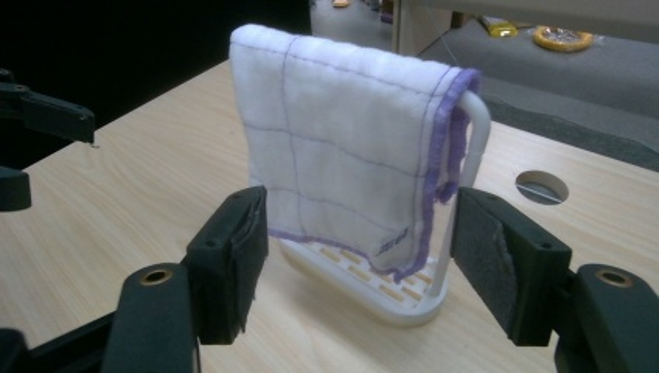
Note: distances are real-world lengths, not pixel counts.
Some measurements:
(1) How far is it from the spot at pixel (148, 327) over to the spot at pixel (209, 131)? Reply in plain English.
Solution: I get 45.4 centimetres.
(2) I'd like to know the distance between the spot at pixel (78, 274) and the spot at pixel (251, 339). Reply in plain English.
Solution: Roughly 19.6 centimetres.
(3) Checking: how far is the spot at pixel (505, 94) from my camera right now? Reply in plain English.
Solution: I'd estimate 152.4 centimetres.
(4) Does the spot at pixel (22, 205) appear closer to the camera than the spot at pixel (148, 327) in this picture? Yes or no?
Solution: no
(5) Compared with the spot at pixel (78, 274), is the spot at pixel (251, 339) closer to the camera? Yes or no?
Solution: yes
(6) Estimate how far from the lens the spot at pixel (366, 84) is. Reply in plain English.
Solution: Approximately 15.9 centimetres.
